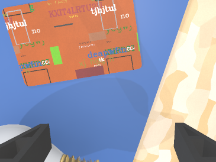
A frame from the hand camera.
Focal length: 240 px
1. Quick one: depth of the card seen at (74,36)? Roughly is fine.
17 centimeters
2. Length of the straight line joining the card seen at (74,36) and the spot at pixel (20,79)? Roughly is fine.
5 centimeters
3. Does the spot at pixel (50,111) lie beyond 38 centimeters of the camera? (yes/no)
No
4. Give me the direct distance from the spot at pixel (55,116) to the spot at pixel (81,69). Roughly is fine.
4 centimeters
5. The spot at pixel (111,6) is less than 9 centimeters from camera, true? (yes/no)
No
